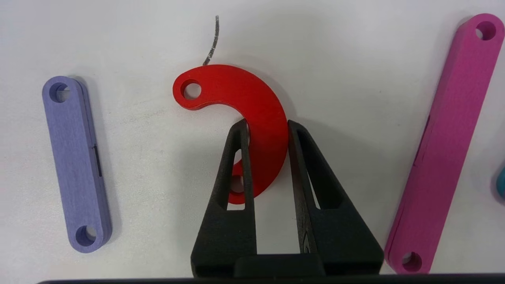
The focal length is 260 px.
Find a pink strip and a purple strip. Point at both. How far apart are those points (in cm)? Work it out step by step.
Pink strip: pixel (443, 146), depth ~ 11.5 cm
Purple strip: pixel (76, 164), depth ~ 12.3 cm
Difference across the image ~ 17.3 cm
Depth difference = 12.3 - 11.5 = 0.8 cm
Total distance = sqrt(difference across the image**2 + depth difference**2) = sqrt(17.3**2 + 0.8**2) = 17.3 cm
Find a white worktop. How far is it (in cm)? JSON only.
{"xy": [158, 166], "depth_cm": 12.8}
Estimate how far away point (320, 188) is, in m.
0.095
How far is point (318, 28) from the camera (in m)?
0.125
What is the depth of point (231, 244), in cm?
6.9
